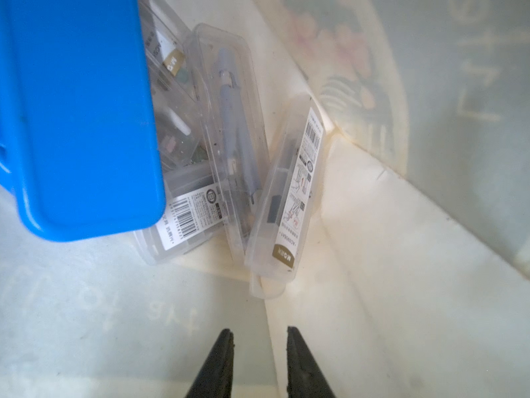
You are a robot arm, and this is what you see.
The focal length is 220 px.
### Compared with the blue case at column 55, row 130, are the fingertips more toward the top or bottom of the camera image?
bottom

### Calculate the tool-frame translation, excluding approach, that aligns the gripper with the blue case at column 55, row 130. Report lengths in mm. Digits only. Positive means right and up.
[-77, 75]

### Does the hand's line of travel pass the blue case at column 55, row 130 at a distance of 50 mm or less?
no

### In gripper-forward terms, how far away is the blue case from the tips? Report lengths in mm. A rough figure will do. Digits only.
25

